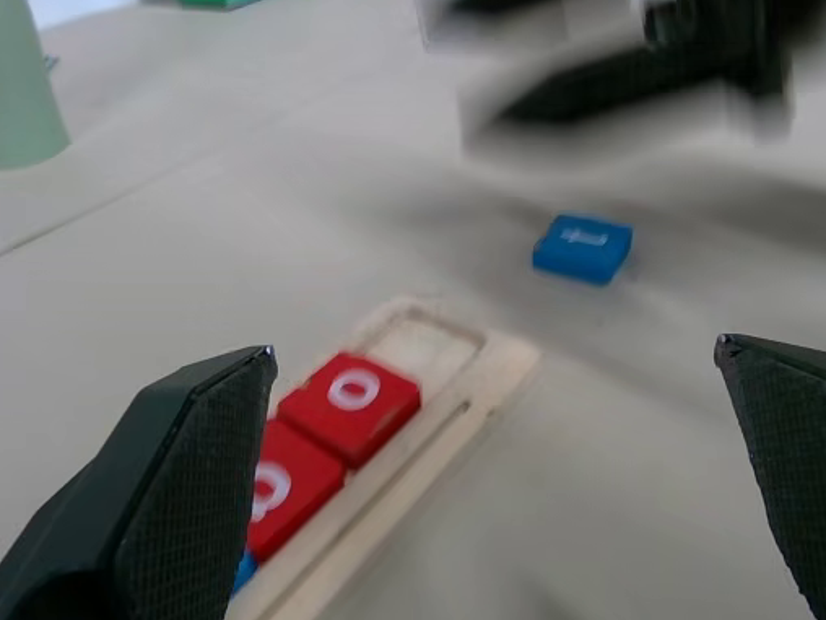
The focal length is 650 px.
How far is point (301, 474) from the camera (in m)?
0.16
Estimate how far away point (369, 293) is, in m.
0.24
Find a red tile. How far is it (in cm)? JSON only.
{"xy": [267, 489], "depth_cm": 15.6}
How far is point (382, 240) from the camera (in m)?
0.26
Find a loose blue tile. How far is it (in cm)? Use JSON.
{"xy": [584, 248], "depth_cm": 23.2}
